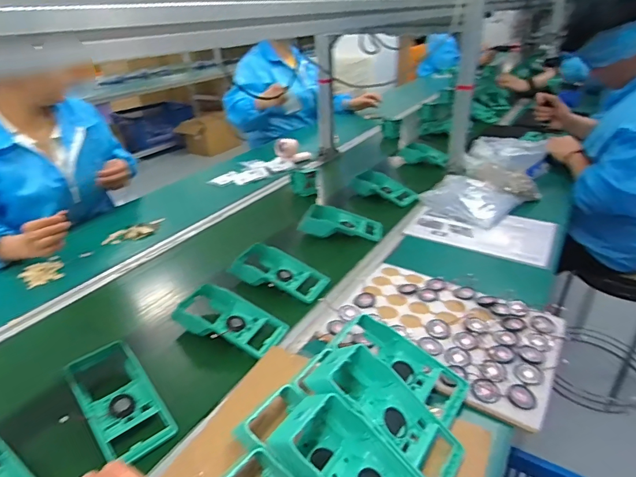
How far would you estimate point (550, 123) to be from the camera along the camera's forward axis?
4.580 feet

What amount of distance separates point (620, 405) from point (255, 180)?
1.51 m

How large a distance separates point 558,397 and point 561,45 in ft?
3.93

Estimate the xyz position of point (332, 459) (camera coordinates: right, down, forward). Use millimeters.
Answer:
(16, 244, 456)

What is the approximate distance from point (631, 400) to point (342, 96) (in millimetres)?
1760

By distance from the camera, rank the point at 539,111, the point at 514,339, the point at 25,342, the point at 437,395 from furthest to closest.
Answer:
the point at 539,111 > the point at 25,342 > the point at 514,339 > the point at 437,395

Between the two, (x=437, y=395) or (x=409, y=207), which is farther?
(x=409, y=207)

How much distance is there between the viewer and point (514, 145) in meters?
1.09

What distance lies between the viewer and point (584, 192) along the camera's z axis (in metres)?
1.09

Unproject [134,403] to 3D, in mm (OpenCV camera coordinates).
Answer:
(-245, 222, 547)

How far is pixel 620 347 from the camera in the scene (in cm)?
160.2

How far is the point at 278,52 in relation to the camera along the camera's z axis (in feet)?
6.46

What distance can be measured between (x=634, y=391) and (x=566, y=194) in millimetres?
850

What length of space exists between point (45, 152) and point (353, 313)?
86.1cm

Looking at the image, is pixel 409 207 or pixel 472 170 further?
pixel 472 170

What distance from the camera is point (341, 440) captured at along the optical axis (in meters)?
0.47

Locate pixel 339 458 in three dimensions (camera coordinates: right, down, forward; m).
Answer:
(0.024, 0.242, 0.454)

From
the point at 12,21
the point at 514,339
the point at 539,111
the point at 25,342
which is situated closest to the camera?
the point at 514,339

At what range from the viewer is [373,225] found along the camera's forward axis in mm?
1013

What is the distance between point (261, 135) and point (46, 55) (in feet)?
3.66

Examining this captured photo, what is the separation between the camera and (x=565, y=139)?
4.237 ft

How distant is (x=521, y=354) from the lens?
0.61m
